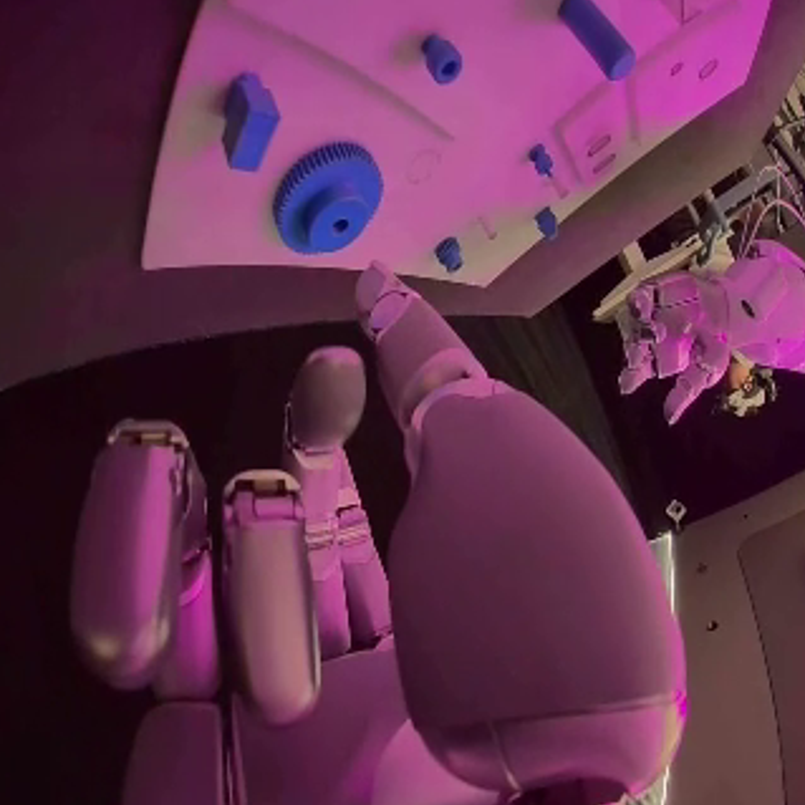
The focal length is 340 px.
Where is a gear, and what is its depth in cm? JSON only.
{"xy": [326, 198], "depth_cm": 14.4}
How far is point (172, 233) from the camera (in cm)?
12.8
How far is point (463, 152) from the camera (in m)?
0.183
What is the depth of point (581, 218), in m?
0.359
